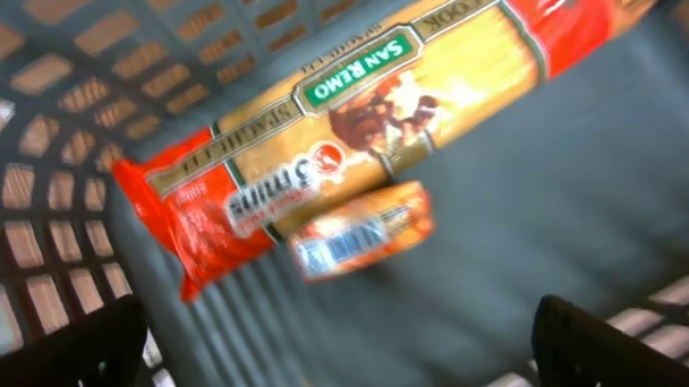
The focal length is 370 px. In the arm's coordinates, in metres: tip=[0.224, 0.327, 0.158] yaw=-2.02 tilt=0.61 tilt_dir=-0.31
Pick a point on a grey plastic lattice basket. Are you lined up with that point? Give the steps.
Grey plastic lattice basket: pixel (119, 61)
Going straight down, the gripper lands at: (352, 273)
Error right in the picture ~ -0.113 m
Error up in the picture ~ 0.107 m
Picture right, in the arm's axes = (cos(yaw), sin(yaw)) = (cos(-2.02), sin(-2.02)) = (-0.434, -0.901)
Picture up, in the arm's axes = (-sin(yaw), cos(yaw)) = (0.901, -0.434)
Move = error right * picture right + error up * picture up = -0.113 * (-0.434, -0.901) + 0.107 * (0.901, -0.434) = (0.145, 0.055) m
Goal = tip + move = (0.224, 0.327) + (0.145, 0.055) = (0.369, 0.382) m
Distance to move = sqrt(0.145**2 + 0.055**2) = 0.155 m
Lined up (within 0.02 m)? 0.155 >= 0.02, so no
